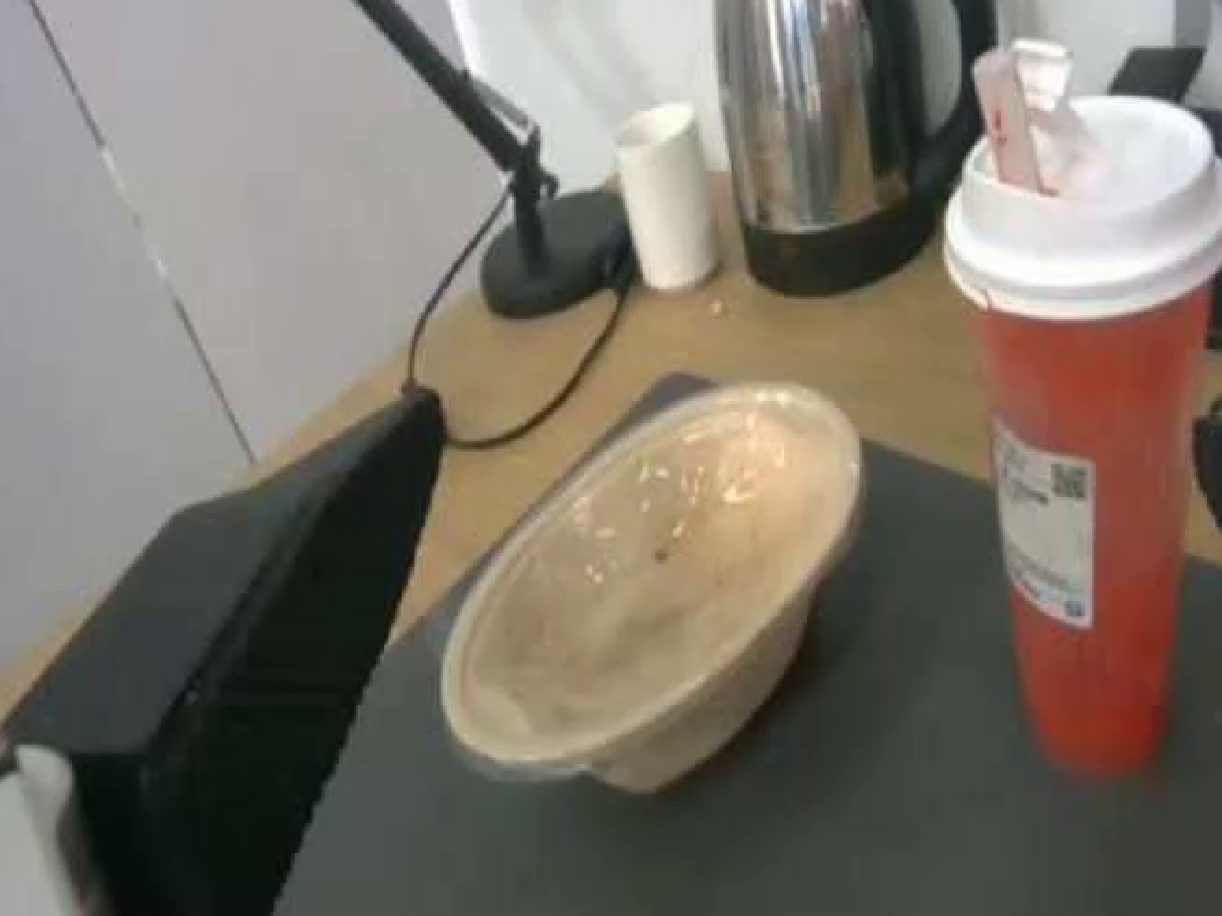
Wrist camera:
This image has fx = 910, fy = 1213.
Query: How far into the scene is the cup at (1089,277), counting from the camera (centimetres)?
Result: 25.6 centimetres.
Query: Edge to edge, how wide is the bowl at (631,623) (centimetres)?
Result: Maybe 13.4 centimetres.
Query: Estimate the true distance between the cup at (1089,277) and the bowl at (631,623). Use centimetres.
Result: 26.8 centimetres
